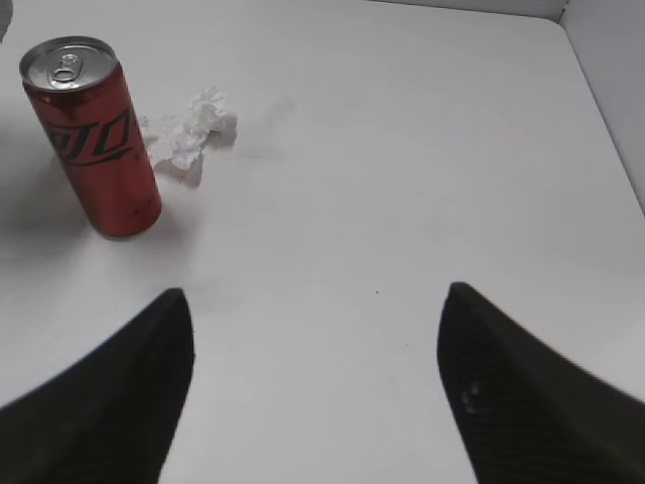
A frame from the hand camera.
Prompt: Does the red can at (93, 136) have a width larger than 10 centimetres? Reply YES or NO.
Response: NO.

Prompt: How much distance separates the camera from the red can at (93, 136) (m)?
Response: 0.303 metres.

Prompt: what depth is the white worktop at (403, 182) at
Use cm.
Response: 44.1 centimetres.

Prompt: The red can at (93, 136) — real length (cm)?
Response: 14.4 centimetres.

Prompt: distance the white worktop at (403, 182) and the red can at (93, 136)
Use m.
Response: 0.253 metres.

